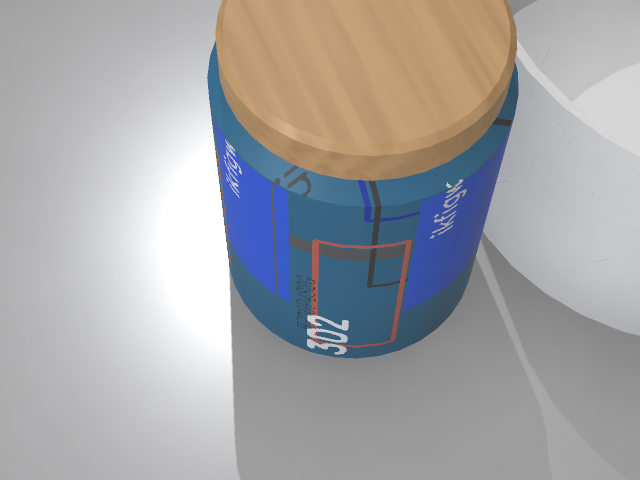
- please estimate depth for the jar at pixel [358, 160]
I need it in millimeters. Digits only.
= 271
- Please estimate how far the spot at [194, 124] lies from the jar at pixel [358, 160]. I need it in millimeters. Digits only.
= 159
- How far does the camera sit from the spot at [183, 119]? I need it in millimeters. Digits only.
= 419
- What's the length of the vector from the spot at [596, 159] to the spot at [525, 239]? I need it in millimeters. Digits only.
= 64
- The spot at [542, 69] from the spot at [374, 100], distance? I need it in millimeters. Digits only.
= 172
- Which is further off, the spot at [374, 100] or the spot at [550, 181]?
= spot at [550, 181]
